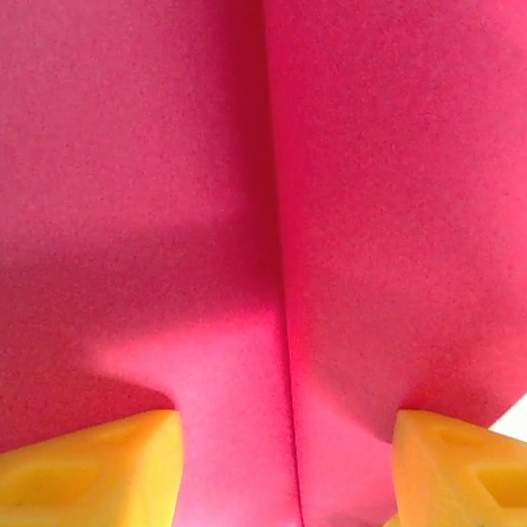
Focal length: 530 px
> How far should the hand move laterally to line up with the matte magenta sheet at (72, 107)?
Left: 2.5 centimeters.
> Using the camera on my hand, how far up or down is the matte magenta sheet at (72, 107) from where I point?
Up: 5.9 centimeters.
